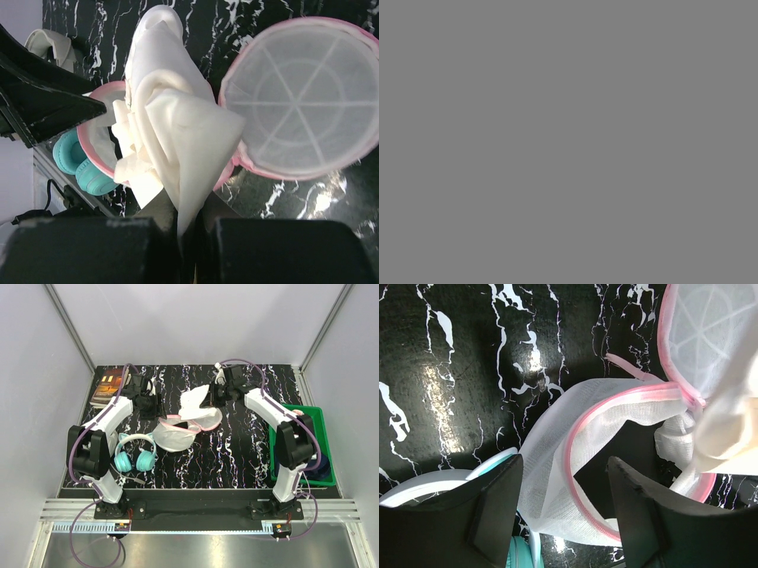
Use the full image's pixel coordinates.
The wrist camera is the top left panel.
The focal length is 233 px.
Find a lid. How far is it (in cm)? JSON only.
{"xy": [302, 106], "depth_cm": 24.4}
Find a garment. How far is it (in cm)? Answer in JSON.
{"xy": [172, 118], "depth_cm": 9.3}
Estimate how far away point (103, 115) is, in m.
0.294
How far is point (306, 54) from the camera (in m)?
0.234
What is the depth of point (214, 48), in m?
0.294
